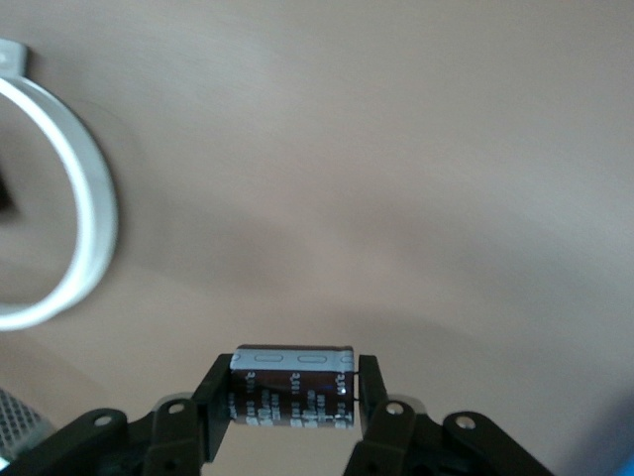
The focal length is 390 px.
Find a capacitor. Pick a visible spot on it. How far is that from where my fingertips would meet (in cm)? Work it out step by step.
Where the fingertips would meet: pixel (296, 387), depth ≈ 16.4 cm
Capacitor: pixel (282, 386), depth ≈ 14.1 cm
Forward = object depth − fingertip depth = 14.1 − 16.4 = -2.3 cm
Right of the fingertips ≈ -0.3 cm
Down from the fingertips ≈ -0.9 cm
Total distance = √(forward² + right² + down²) = √((-2.3)² + (-0.3)² + (-0.9)²) = 2.5 cm
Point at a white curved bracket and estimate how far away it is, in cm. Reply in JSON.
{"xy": [69, 138], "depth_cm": 21.3}
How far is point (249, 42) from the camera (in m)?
0.21
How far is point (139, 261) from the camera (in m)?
0.25
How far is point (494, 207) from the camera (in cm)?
22.3
